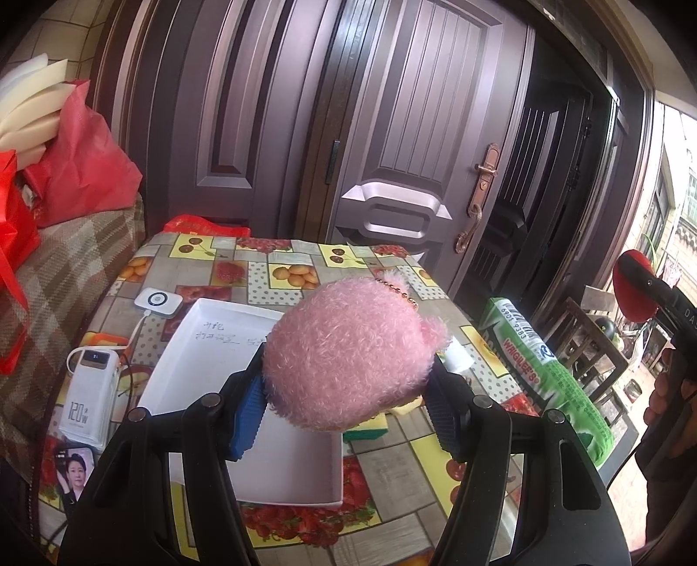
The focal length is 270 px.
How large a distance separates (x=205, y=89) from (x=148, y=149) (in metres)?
0.289

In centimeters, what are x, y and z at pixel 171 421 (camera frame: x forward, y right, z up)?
(6.4, -5.5, -4.4)

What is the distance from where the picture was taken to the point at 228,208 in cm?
90.4

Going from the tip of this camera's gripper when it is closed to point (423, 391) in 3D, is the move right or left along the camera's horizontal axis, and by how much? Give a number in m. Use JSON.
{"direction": "right", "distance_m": 0.031}

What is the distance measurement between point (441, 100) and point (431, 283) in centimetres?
72.8

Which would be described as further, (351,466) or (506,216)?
(506,216)

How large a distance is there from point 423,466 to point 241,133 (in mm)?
1013

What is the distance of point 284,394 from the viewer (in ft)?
0.285

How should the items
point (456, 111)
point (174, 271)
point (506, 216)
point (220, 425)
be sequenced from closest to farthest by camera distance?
point (220, 425) < point (174, 271) < point (456, 111) < point (506, 216)

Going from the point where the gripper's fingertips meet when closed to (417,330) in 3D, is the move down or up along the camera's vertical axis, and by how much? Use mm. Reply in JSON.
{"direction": "up", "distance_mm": 17}

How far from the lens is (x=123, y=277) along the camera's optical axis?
0.451 metres

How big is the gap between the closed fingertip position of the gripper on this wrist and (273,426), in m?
0.259

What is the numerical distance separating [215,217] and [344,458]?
91.8 cm

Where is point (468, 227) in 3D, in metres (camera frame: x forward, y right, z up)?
(1.145, 0.580, 0.271)

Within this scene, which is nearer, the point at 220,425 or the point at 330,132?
the point at 220,425

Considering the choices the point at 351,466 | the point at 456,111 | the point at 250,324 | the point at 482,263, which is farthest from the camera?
the point at 482,263

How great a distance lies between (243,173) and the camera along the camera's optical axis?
0.849 metres

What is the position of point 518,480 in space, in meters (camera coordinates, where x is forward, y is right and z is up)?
(0.282, 0.285, -0.321)

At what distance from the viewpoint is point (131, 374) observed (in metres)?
0.299

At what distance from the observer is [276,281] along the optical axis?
602mm

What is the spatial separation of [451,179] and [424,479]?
1084 mm

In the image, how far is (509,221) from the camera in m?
1.686

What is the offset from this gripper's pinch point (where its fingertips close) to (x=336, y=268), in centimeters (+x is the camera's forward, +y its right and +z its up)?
(58.8, -2.0, 7.8)

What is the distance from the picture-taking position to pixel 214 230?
882 millimetres

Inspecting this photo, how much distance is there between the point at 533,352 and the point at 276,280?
734mm

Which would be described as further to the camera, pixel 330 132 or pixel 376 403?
pixel 330 132

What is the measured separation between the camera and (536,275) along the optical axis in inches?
62.85
